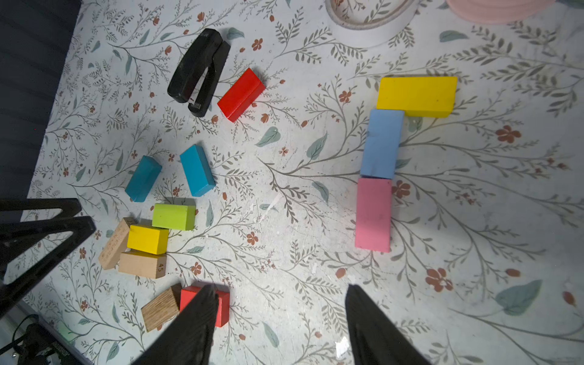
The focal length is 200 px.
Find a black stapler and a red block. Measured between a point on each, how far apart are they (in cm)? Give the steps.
Black stapler: pixel (207, 52), depth ≈ 26.4 cm
Red block: pixel (248, 86), depth ≈ 25.3 cm
Offset in the image plane ≈ 7.1 cm
Depth offset = 26.4 − 25.3 = 1.1 cm
Distance = √(offset in the image plane² + depth offset²) = √(7.1² + 1.1²) = 7.2 cm
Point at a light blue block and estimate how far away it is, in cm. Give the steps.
Position in the image: (386, 120)
Edge pixels: (376, 177), (388, 110)
Apparent span = √((388 − 376)² + (177 − 110)²) = 68 px
Real span ≈ 6.1 cm
Distance = focal length × real span ÷ apparent span = 200 × 6.1 ÷ 68 = 17.9 cm
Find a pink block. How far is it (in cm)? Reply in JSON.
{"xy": [374, 189], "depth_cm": 18.7}
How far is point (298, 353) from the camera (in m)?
0.20
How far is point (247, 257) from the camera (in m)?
0.24
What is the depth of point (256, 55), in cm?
27.4
